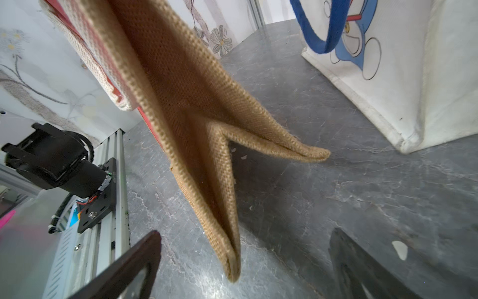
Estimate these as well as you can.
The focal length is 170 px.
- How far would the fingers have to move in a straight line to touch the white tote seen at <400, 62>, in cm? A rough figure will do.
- about 21 cm
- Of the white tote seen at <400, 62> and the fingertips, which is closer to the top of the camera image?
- the white tote seen at <400, 62>
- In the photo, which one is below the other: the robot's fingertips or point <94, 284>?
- point <94, 284>
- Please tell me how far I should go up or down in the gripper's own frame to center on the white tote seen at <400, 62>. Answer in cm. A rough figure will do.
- up 8 cm
